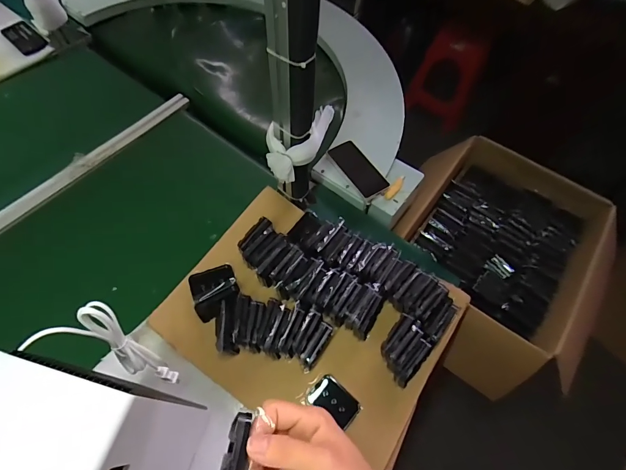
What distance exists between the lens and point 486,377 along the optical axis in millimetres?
861

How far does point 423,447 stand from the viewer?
1467mm

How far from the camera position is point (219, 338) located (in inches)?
23.98

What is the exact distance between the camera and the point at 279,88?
1.811 ft

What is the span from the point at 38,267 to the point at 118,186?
0.873 feet

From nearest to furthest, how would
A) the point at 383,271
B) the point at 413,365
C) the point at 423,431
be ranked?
the point at 413,365
the point at 383,271
the point at 423,431

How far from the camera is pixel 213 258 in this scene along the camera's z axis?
0.726 meters

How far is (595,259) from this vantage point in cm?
85.1

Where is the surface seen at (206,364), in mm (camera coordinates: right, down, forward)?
(-196, 239, 654)

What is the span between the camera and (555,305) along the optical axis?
2.831 ft

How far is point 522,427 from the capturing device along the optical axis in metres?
1.223

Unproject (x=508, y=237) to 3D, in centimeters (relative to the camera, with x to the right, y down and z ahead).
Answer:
(55.4, 0.8, 100.1)

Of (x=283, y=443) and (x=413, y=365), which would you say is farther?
(x=413, y=365)

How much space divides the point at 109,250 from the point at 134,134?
1.015 feet

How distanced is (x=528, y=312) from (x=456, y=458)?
0.863 metres

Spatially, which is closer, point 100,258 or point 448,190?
point 100,258

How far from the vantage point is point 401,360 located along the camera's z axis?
23.83 inches

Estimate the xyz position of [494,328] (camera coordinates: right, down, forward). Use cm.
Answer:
(42.3, 21.8, 82.1)

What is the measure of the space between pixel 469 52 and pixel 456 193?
96.4cm

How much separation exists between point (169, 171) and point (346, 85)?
1.792 feet

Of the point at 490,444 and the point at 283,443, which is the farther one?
the point at 490,444

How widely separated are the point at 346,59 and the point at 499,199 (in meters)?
0.634

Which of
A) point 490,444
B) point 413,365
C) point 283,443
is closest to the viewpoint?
point 283,443
